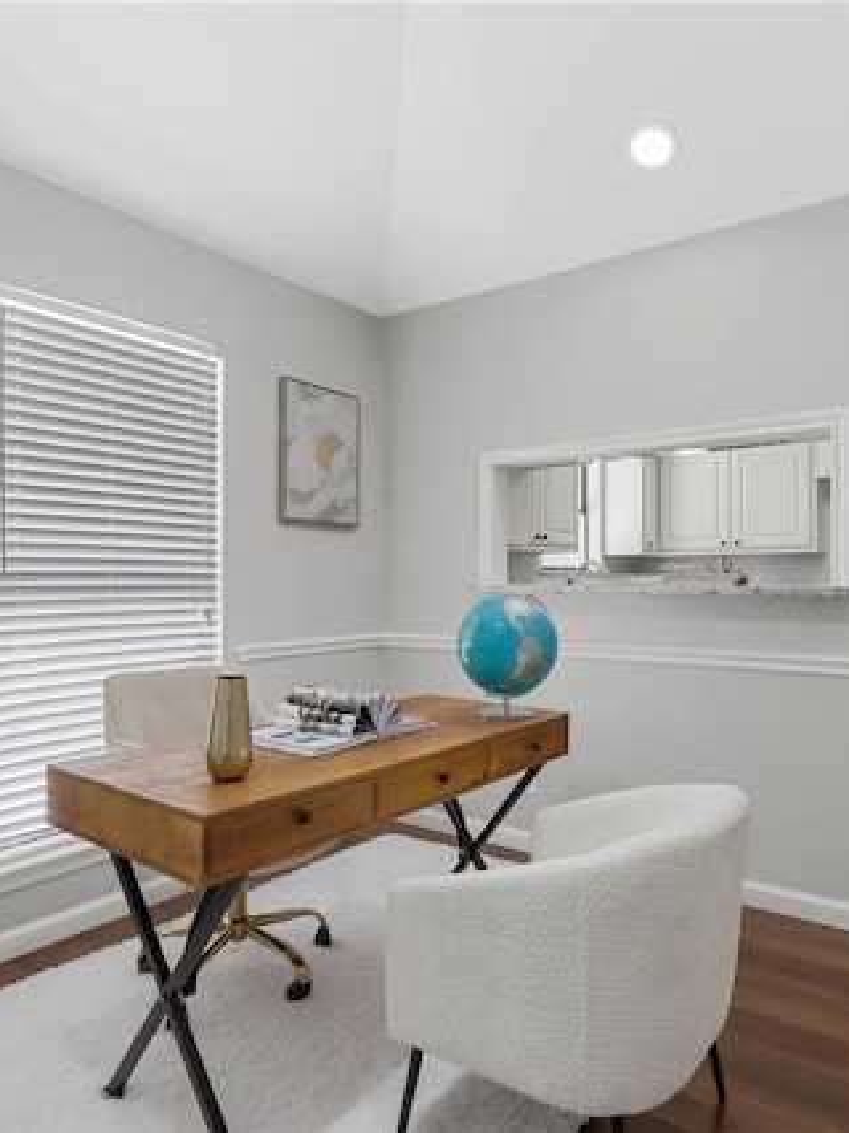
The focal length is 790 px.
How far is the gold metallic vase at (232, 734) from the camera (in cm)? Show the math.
Endpoints: (229, 673), (229, 783)
Real span ≈ 23.5 cm
Span in the image = 783 − 673 = 110 px
Depth = focal length × real span ÷ span in the image = 790 × 23.5 ÷ 110 = 168.8 cm
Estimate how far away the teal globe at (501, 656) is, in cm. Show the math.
Endpoints: (508, 592), (508, 718)
Real span ≈ 36.4 cm
Span in the image = 718 − 592 = 126 px
Depth = focal length × real span ÷ span in the image = 790 × 36.4 ÷ 126 = 228.2 cm
